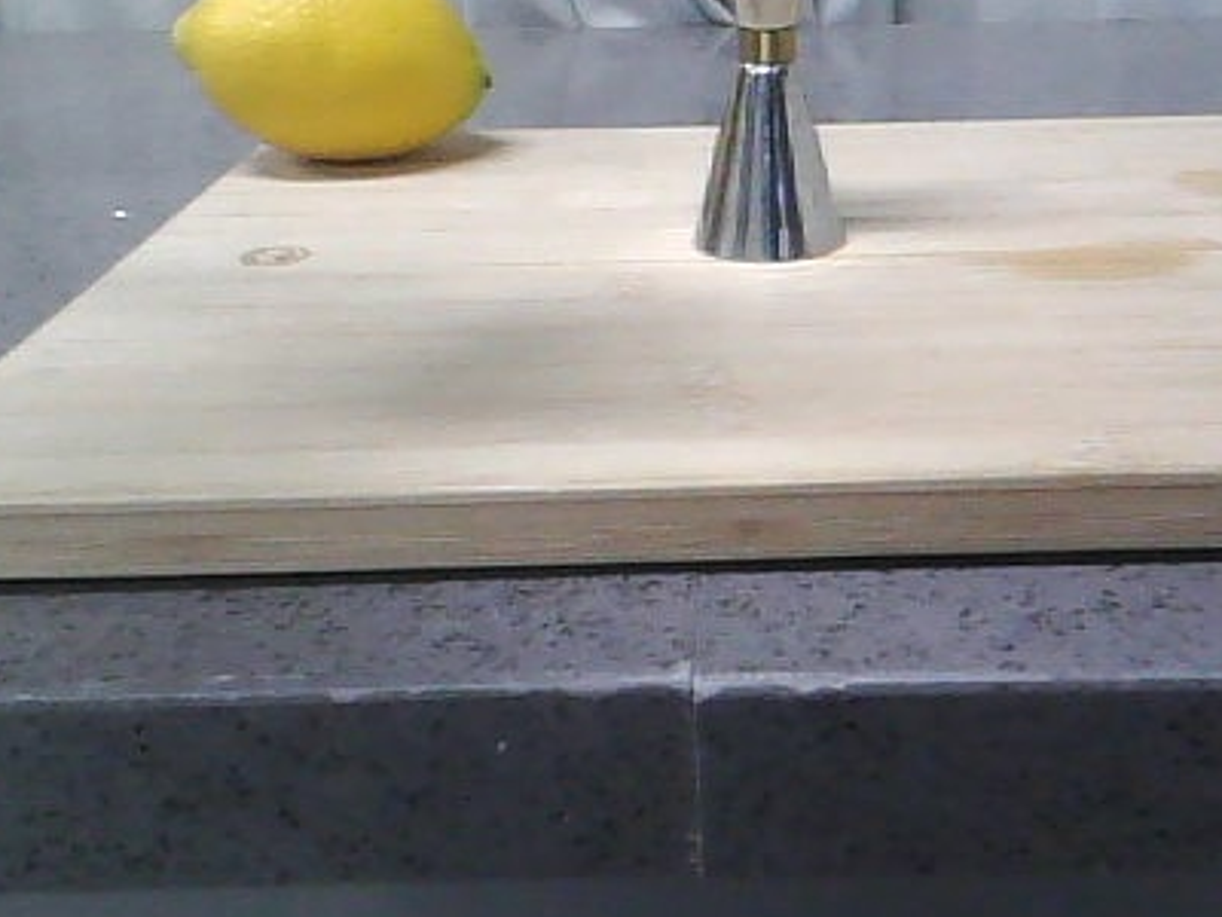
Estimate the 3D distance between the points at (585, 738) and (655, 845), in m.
0.024
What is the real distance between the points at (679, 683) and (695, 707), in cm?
0.5
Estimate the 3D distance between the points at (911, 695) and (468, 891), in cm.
9.9
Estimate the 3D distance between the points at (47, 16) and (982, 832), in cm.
78.2
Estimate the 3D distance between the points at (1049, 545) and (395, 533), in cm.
11.7
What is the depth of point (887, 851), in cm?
25.4
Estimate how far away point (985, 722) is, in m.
0.245
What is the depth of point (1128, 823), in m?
0.253
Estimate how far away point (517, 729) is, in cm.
24.5
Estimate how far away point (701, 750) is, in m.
0.248
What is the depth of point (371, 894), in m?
0.283
